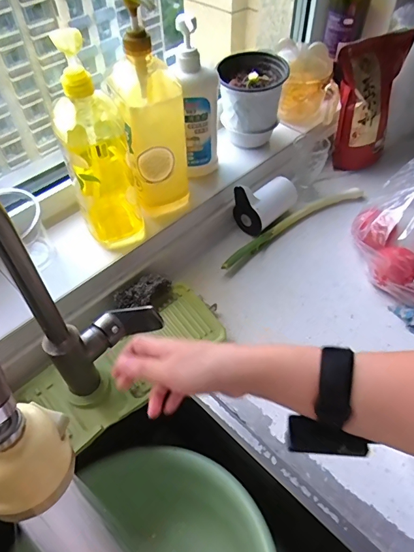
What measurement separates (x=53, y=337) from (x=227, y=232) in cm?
39.6

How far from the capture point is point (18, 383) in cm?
58.2

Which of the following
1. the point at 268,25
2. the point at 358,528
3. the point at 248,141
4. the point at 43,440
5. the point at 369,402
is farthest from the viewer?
the point at 268,25

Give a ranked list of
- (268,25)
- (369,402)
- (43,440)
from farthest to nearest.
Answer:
(268,25)
(369,402)
(43,440)

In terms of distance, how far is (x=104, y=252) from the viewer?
0.663 meters

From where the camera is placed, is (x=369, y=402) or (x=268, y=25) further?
(x=268, y=25)

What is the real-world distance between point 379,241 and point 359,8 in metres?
0.492

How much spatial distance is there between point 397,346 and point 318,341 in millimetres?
118

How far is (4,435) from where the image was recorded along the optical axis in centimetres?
20.9

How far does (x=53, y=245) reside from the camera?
640 millimetres

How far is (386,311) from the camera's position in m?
0.650

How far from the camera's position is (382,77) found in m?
0.764

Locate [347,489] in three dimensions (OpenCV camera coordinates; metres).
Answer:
(0.167, 0.254, 0.492)

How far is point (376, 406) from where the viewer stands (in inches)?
12.55

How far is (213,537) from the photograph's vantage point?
0.577 meters

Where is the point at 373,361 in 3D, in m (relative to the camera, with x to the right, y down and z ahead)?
(0.134, 0.069, 0.335)

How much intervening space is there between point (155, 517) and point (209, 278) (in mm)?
360

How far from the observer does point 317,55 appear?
795 millimetres

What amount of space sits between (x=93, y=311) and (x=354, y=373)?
38.5cm

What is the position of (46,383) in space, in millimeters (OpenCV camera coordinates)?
(-225, 150, 578)

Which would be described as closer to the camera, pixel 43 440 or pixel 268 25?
pixel 43 440

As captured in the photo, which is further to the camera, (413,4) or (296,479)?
(413,4)

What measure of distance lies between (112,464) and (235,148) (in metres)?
0.587
